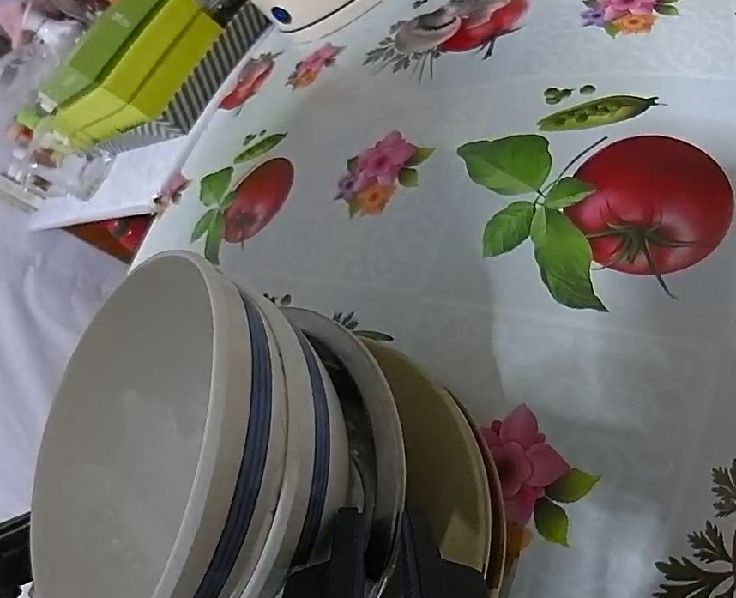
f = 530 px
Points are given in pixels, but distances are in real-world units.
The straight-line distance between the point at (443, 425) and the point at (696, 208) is 125 mm.
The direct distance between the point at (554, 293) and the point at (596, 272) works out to 18 mm.
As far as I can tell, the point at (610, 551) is 135 mm from the camera.
